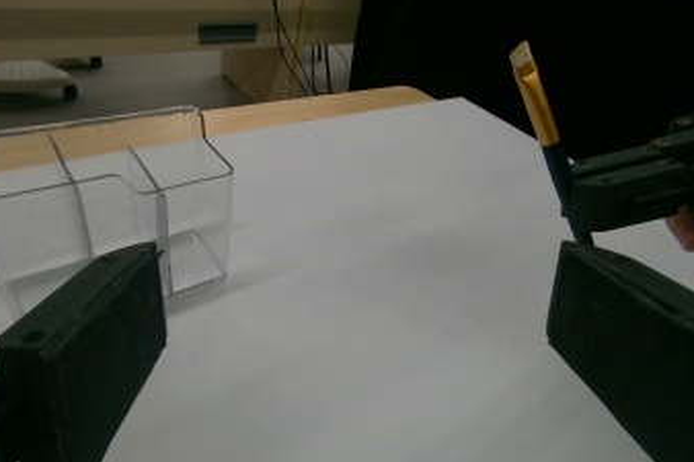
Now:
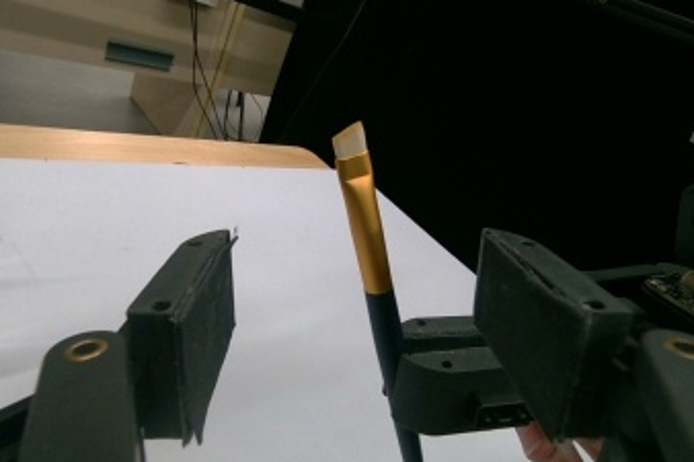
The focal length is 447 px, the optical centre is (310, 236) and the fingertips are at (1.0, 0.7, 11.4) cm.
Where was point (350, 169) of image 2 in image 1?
[524, 70]
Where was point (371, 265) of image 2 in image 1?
[542, 125]
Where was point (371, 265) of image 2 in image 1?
[542, 125]
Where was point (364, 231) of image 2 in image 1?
[536, 106]
